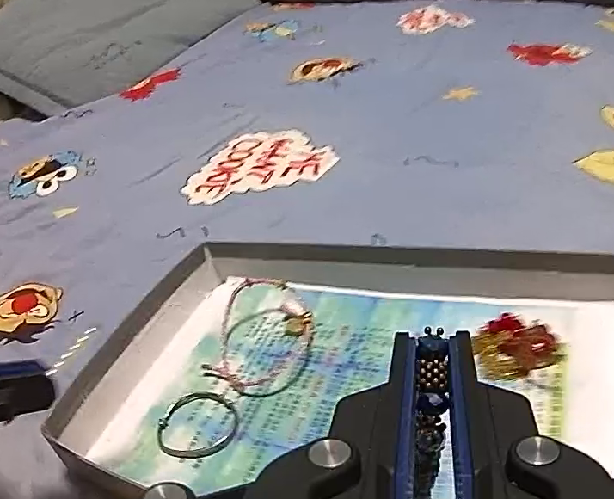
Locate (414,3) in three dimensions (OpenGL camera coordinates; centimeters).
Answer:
(21.9, 54.1, -105.7)

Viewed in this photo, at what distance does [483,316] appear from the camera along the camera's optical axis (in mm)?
300

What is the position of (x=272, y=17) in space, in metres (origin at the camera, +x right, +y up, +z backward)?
(-0.093, 0.498, -1.078)

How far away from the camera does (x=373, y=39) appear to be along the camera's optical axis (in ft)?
2.88

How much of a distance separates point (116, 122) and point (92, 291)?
0.38m

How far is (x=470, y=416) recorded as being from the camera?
86 millimetres

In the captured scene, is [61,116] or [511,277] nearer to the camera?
[511,277]

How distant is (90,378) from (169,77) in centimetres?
67.8

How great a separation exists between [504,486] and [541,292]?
250 mm

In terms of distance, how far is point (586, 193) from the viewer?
384 mm

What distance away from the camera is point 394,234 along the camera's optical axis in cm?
39.8

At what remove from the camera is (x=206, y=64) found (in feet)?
2.93

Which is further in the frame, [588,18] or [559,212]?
[588,18]

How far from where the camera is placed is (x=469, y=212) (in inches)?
15.70

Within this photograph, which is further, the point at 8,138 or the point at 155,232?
the point at 8,138

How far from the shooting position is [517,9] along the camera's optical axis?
36.87 inches

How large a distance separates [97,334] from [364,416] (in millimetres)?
332
